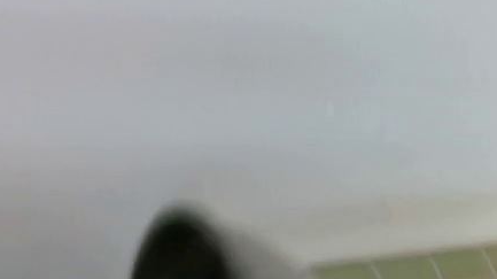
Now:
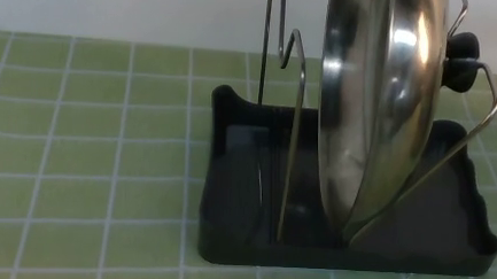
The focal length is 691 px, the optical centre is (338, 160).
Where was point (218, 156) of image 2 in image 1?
out of view
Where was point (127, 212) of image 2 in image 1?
out of view
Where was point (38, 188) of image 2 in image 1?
out of view
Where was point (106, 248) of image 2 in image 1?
out of view
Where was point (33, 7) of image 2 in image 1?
out of view
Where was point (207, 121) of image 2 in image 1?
out of view
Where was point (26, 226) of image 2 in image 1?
out of view
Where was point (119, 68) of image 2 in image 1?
out of view
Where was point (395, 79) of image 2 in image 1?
out of view
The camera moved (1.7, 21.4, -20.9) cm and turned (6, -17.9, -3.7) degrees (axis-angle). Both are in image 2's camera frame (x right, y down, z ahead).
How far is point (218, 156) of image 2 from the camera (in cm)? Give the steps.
Same point in image 1: out of view, so can't triangulate
Estimated depth ≈ 54.8 cm
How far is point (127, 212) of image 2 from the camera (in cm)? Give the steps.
Same point in image 1: out of view, so can't triangulate
Estimated depth ≈ 49.0 cm
